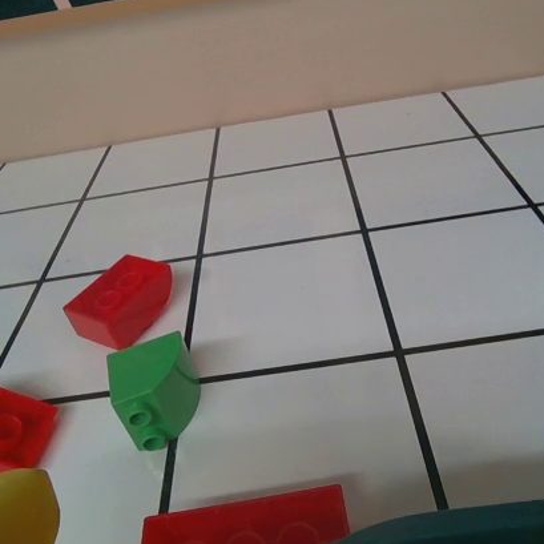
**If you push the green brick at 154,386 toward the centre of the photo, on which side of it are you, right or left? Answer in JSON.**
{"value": "left"}

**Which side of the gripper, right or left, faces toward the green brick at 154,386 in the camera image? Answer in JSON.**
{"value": "left"}

